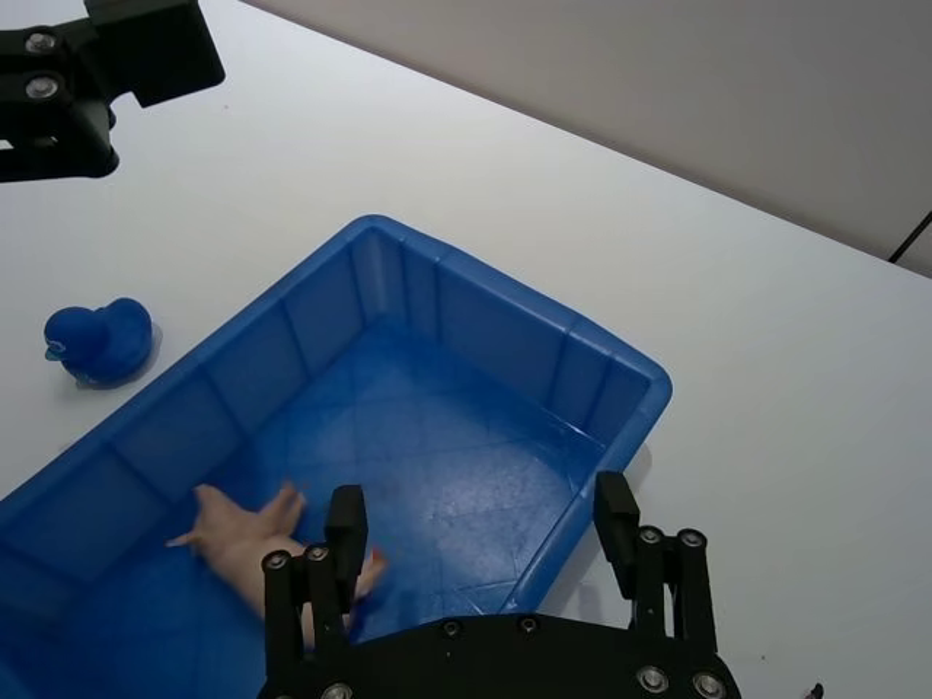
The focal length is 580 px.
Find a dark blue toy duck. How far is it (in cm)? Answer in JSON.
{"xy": [102, 345], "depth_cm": 30.7}
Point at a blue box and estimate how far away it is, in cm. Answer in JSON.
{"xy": [399, 370], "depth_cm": 32.7}
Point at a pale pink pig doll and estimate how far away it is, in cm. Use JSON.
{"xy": [235, 538], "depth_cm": 23.9}
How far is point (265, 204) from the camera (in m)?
0.416
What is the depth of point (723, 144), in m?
0.422
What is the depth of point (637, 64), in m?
0.420
